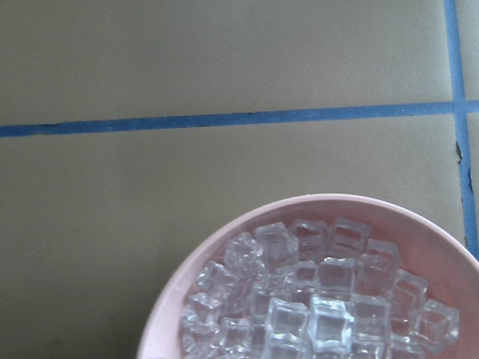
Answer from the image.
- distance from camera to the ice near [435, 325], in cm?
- About 21.4 cm.
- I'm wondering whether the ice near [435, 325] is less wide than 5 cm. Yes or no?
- Yes.
